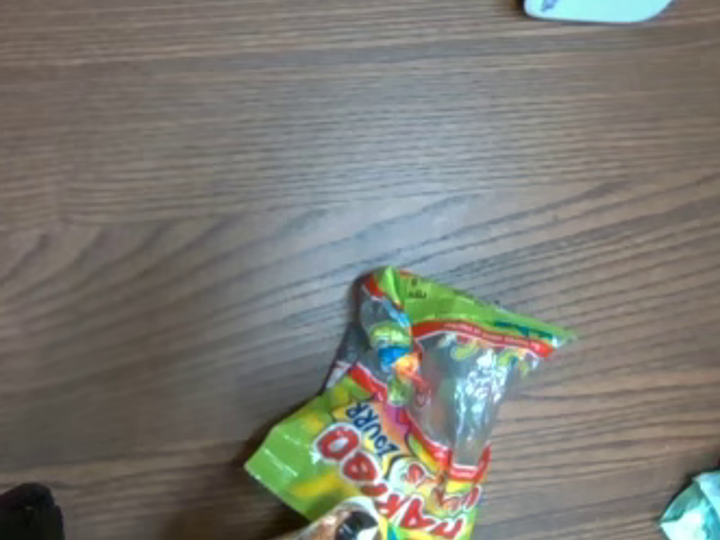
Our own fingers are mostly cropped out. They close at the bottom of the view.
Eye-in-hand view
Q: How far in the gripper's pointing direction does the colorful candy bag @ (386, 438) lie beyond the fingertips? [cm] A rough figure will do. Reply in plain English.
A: Something like 22 cm.
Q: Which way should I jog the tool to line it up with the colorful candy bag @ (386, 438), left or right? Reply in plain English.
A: My answer: left.
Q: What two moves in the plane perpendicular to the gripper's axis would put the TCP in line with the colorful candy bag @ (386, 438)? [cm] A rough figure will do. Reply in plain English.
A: Move the gripper 2 cm to the left and 17 cm down.
